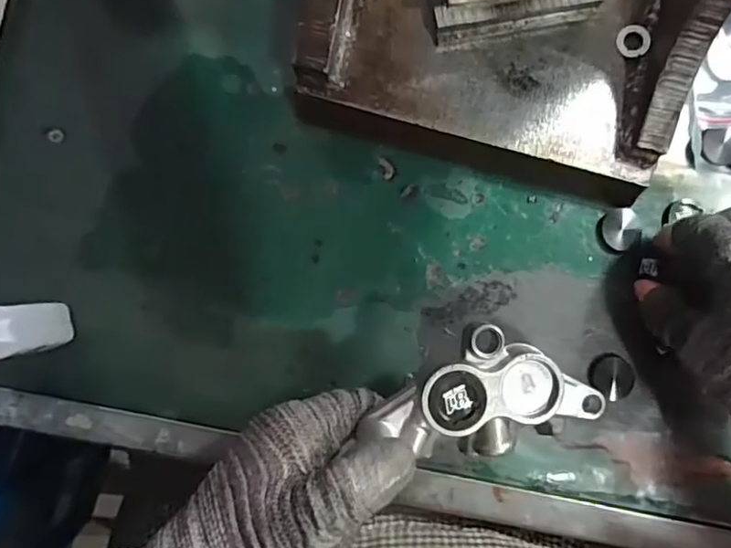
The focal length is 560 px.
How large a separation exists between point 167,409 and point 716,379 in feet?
0.884

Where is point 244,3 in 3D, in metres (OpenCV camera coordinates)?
(-0.063, -0.146, 0.313)

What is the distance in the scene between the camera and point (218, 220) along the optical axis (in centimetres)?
30.5

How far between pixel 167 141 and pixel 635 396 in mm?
291

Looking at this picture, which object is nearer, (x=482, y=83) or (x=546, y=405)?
(x=546, y=405)

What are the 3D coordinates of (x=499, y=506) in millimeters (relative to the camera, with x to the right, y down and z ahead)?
(74, 126, 294)

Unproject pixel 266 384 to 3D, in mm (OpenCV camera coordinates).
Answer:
(-49, 57, 301)

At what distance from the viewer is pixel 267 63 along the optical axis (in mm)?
314

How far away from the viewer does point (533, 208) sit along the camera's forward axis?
306 mm

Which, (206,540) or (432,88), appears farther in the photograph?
(432,88)

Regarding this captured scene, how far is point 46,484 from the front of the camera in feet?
1.557

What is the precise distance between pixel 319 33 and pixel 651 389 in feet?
0.850

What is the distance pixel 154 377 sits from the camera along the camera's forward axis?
0.988 feet

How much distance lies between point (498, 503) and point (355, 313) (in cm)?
12.8

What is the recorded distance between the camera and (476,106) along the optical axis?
0.285m

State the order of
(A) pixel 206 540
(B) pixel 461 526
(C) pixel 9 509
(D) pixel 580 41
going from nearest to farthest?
(A) pixel 206 540, (D) pixel 580 41, (B) pixel 461 526, (C) pixel 9 509

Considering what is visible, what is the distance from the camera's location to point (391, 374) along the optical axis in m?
0.301

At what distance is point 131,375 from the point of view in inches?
11.91

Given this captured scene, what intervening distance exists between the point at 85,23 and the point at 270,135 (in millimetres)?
106

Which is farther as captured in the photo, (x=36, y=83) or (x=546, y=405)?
(x=36, y=83)

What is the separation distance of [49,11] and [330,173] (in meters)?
0.161

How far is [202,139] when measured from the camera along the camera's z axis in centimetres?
31.1

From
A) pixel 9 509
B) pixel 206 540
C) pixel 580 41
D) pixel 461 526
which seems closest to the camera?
pixel 206 540
